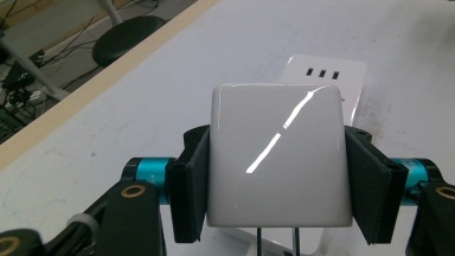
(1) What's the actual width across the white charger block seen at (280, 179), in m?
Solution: ~0.049 meters
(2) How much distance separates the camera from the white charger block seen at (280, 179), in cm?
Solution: ~9.0 centimeters
